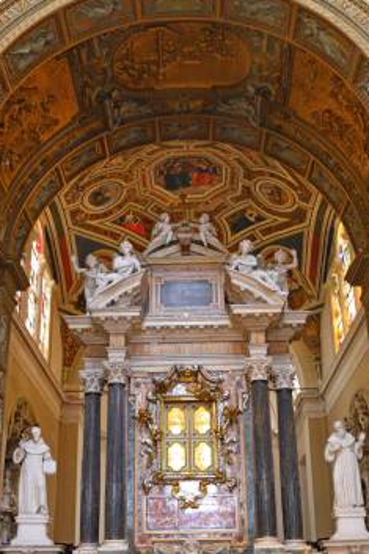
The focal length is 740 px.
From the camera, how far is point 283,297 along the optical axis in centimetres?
1357

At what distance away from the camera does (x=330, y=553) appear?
37.6 ft

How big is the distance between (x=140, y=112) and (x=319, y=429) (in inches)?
454

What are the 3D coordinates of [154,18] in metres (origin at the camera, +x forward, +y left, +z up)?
(13.83, 0.54, 4.63)

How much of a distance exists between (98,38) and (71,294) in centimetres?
952

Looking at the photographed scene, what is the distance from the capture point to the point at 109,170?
19522 mm

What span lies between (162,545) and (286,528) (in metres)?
2.14

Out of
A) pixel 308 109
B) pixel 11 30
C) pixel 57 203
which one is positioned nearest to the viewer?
pixel 11 30

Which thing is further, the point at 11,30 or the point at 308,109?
the point at 308,109

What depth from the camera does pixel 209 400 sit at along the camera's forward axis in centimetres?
1312

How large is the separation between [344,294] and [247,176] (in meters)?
4.07

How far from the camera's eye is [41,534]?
38.7ft

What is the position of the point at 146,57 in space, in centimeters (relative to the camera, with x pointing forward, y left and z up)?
(1500, 74, 429)

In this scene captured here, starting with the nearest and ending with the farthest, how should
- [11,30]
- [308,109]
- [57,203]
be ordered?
[11,30] → [308,109] → [57,203]

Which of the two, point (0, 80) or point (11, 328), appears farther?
point (11, 328)

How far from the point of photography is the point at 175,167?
64.7 ft

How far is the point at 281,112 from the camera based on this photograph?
15.5m

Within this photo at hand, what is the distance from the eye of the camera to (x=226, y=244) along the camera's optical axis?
21.9m

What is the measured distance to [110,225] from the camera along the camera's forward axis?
2132 cm

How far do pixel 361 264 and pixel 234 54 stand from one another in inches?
189

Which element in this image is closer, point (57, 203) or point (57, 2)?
point (57, 2)

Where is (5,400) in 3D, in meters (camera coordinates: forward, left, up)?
(14.62, 3.61, -2.50)

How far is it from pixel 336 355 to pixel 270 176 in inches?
201
